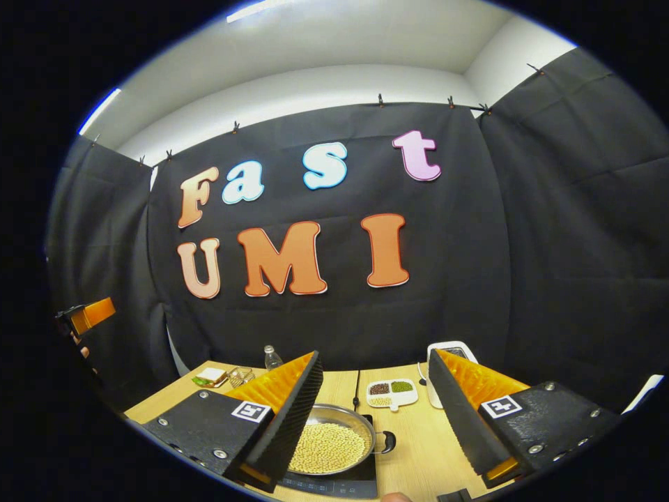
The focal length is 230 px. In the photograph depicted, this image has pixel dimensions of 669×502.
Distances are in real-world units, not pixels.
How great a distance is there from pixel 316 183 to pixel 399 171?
1.106ft

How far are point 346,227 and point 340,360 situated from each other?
603 millimetres

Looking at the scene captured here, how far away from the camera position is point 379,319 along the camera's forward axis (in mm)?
797

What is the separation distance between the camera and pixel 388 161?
0.81m

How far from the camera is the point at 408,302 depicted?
0.78m

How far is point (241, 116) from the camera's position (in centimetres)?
99.1

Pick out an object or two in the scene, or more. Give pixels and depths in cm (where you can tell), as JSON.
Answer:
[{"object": "wooden table", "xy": [412, 446]}, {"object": "cable", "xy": [355, 398]}, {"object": "white toaster", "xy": [448, 346]}, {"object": "steel pot", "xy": [332, 440]}, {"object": "plate", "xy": [210, 377], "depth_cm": 62.6}, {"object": "black induction cooktop", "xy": [342, 482]}]

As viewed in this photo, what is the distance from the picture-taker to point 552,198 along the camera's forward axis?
1.578ft

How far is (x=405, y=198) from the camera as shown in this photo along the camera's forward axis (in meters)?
0.80

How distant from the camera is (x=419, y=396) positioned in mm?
488

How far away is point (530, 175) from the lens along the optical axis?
568 millimetres

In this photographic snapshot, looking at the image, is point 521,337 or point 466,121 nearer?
point 521,337

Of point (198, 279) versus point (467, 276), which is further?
point (198, 279)

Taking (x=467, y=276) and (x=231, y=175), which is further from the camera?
(x=231, y=175)

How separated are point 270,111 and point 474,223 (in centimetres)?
122.7

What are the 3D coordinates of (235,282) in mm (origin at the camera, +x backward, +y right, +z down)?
(-880, -430, 145)

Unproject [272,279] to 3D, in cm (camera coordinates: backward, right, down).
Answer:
(-85.7, -25.0, 12.4)

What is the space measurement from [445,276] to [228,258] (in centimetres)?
89.3
